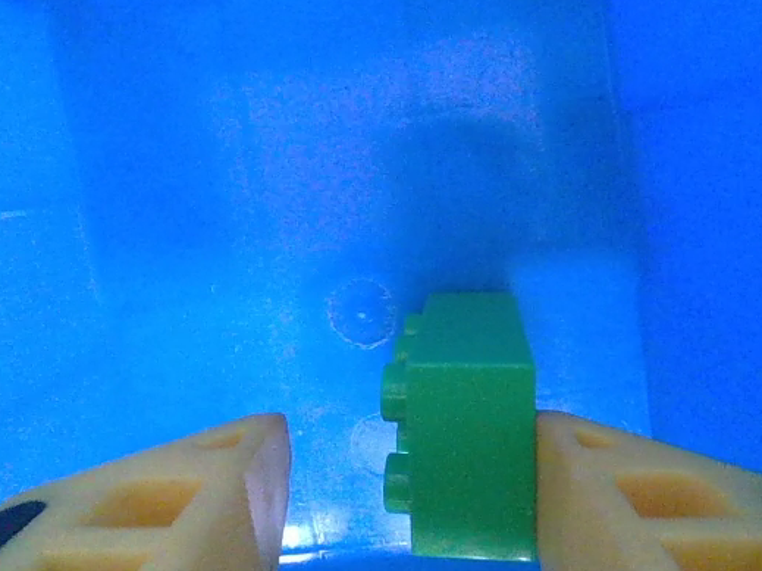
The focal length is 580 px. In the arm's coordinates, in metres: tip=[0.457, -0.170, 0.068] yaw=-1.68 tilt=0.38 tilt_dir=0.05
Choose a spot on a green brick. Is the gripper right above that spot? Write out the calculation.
Green brick: at (458, 385)
Going straight down, the gripper lands at: (404, 445)
Error right in the image: about 0.009 m
Error up in the image: about 0.012 m
Image right, in the arm's axes = (cos(yaw), sin(yaw)) = (cos(-1.68), sin(-1.68)) = (-0.109, -0.994)
Image up, in the arm's axes = (-sin(yaw), cos(yaw)) = (0.994, -0.109)
Move = error right * image right + error up * image up = 0.009 * (-0.109, -0.994) + 0.012 * (0.994, -0.109) = (0.011, -0.010) m
New position = tip + move = (0.457, -0.170) + (0.011, -0.010) = (0.468, -0.180) m
Distance to move = sqrt(0.011^2 + (-0.010)^2) = 0.015 m
Lined up (within 0.02 m)? 0.015 < 0.02, so yes
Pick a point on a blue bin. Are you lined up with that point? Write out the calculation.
Blue bin: at (237, 116)
Going straight down, the gripper lands at: (404, 445)
Error right in the image: about -0.041 m
Error up in the image: about 0.058 m
Image right, in the arm's axes = (cos(yaw), sin(yaw)) = (cos(-1.68), sin(-1.68)) = (-0.109, -0.994)
Image up, in the arm's axes = (-sin(yaw), cos(yaw)) = (0.994, -0.109)
Move = error right * image right + error up * image up = -0.041 * (-0.109, -0.994) + 0.058 * (0.994, -0.109) = (0.062, 0.034) m
New position = tip + move = (0.457, -0.170) + (0.062, 0.034) = (0.519, -0.136) m
Distance to move = sqrt(0.062^2 + 0.034^2) = 0.071 m
Lined up (within 0.02 m)? 0.071 >= 0.02, so no
